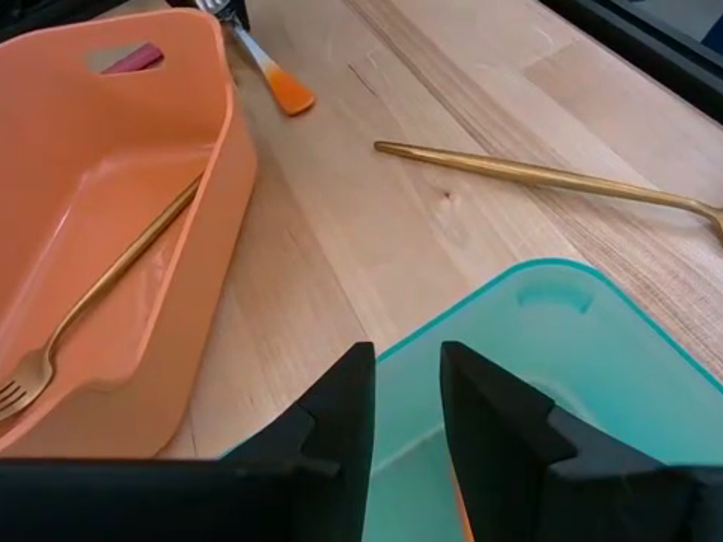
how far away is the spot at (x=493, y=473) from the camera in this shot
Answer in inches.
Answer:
2.9 inches.
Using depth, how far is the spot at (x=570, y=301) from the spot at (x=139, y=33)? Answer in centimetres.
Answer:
23.1 centimetres.
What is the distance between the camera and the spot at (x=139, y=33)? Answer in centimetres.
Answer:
23.3 centimetres.
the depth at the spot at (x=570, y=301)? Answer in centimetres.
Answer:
19.0 centimetres.
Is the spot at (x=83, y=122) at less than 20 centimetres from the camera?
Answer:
No.
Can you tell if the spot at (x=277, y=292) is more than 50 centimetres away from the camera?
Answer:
No.
